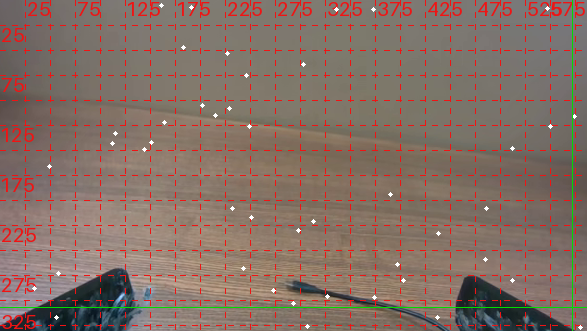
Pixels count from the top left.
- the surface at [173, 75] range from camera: 587mm
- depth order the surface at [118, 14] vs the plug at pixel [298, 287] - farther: The surface at [118, 14]
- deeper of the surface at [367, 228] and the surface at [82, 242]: The surface at [367, 228]
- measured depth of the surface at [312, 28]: 552mm
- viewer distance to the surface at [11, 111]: 533mm
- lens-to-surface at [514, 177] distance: 574mm
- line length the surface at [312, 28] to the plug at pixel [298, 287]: 412mm
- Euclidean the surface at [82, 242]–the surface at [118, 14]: 383mm
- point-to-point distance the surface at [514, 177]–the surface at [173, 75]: 610mm
